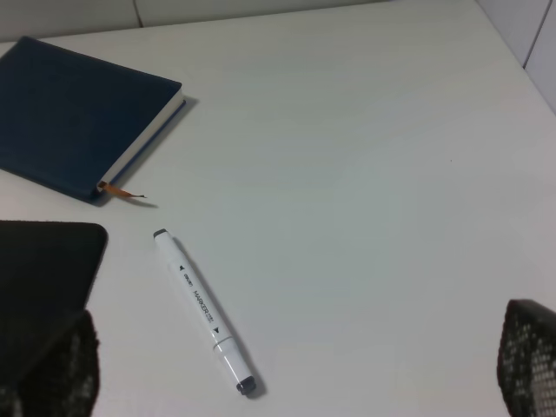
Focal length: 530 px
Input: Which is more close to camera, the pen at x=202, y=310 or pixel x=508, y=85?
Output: the pen at x=202, y=310
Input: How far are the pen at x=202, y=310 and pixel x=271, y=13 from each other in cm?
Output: about 42.0 cm
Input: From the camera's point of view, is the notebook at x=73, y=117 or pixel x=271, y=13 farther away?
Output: pixel x=271, y=13
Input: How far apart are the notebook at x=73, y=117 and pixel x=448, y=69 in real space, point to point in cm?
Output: about 39.4 cm
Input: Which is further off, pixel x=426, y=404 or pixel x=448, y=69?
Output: pixel x=448, y=69
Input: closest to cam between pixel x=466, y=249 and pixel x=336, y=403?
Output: pixel x=336, y=403
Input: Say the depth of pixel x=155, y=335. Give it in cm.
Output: about 39.3 cm
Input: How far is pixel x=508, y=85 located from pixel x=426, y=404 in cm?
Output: about 36.0 cm
